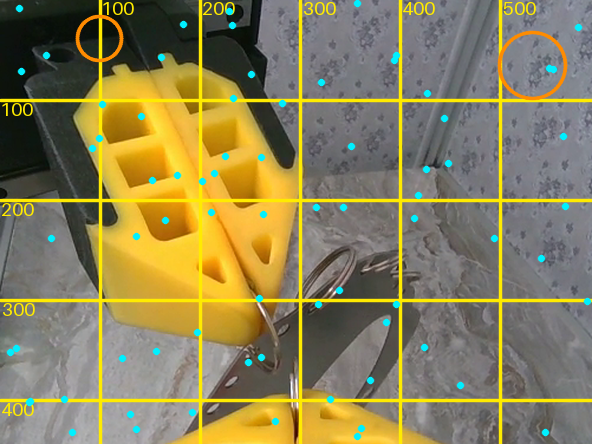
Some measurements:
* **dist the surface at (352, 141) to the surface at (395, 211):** 17.4 cm
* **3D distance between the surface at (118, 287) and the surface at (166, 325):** 1.4 cm
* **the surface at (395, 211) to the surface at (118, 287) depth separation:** 66.1 cm
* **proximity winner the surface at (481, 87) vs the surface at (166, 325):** the surface at (166, 325)
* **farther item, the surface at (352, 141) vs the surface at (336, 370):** the surface at (352, 141)
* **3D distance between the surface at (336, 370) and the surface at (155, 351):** 20.7 cm
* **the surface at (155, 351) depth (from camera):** 51.5 cm
